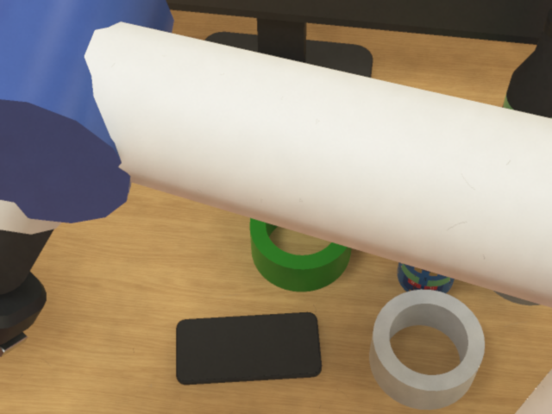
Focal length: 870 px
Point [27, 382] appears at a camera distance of 86.7 cm.
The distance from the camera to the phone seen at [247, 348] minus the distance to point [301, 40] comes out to -13.6 cm.
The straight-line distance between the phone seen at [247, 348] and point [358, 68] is 40.3 cm.
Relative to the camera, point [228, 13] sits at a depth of 98.0 cm.
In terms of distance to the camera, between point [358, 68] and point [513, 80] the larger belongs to point [358, 68].
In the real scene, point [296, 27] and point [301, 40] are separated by 2.2 cm, point to point.
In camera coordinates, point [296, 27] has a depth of 99.5 cm.
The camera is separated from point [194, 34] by 113.9 cm.
